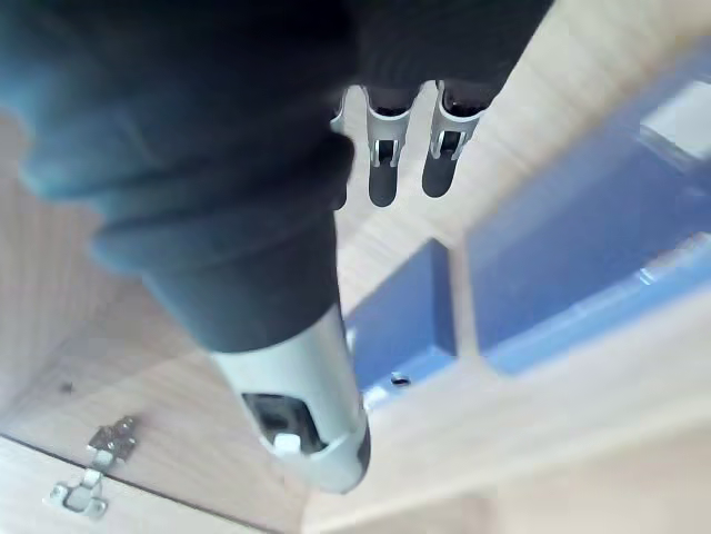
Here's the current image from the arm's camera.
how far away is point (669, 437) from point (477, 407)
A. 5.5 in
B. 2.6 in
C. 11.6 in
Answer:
A.
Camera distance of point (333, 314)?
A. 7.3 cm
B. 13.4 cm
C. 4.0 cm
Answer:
A.
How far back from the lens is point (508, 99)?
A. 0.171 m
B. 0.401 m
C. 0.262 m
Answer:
B.
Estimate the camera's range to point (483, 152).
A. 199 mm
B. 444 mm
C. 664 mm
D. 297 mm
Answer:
B.
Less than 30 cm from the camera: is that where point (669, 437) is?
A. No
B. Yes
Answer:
B.
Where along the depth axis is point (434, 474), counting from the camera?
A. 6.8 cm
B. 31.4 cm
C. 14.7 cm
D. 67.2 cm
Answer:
B.
